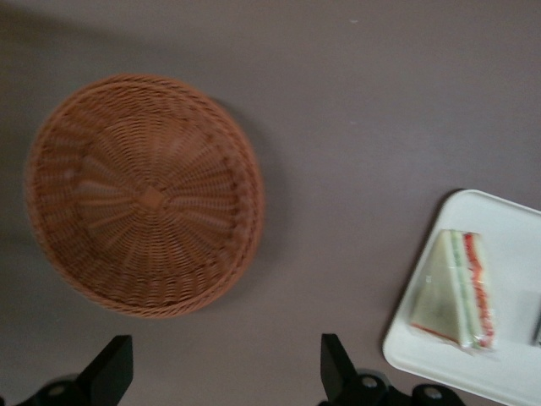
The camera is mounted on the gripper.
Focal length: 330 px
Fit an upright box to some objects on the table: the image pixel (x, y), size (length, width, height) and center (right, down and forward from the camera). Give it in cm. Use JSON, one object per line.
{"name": "brown wicker basket", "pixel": [144, 194], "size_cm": [28.4, 27.8, 5.8], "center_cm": [-15.2, -0.4, 41.6]}

